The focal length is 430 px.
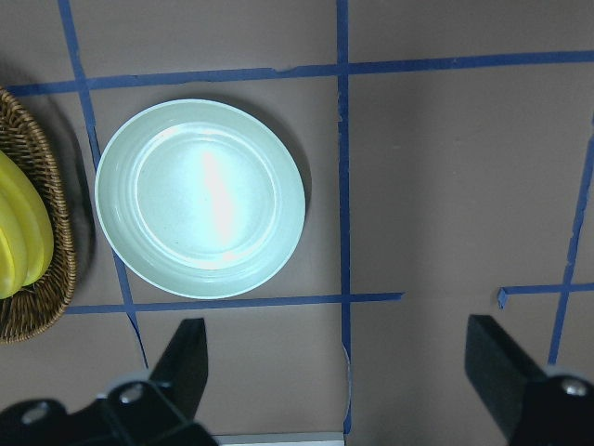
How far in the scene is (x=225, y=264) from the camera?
447 mm

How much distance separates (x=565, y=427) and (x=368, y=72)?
1.165 feet

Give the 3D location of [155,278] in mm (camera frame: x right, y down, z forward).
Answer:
(-151, 57, 440)

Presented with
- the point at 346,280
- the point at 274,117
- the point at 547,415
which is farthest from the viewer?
the point at 346,280

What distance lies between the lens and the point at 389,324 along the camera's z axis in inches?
19.15

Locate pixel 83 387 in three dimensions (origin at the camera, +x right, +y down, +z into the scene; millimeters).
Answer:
(-265, 199, 518)

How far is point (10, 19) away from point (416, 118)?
14.62 inches

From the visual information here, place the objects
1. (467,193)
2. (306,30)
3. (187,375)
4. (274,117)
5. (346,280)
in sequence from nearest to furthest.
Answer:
(187,375), (306,30), (274,117), (467,193), (346,280)

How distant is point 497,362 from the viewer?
12.1 cm

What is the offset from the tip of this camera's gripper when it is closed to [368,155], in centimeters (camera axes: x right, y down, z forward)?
(5.1, -10.3, 25.9)

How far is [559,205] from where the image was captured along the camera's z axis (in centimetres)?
43.8

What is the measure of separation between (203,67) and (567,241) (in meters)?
0.403

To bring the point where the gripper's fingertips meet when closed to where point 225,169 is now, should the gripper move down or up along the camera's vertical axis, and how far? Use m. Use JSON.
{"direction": "up", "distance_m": 0.089}

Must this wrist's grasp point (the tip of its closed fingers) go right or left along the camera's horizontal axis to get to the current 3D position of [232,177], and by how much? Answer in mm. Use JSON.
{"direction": "left", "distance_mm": 81}

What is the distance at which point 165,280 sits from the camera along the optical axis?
44.3 centimetres

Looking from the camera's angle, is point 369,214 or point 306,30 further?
point 369,214

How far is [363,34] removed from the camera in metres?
0.381

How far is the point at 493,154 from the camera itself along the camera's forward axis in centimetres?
41.8

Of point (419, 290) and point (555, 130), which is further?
point (419, 290)

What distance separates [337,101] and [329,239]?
0.137 metres

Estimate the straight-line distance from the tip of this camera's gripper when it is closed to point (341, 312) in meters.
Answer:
0.328

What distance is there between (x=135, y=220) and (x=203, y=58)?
17.0 cm

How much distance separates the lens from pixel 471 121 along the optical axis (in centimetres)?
40.7

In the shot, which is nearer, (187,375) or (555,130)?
(187,375)

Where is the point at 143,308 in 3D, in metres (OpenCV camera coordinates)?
(-0.177, 0.095, 0.478)

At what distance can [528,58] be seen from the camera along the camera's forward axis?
0.388 m

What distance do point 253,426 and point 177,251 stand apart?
0.252m
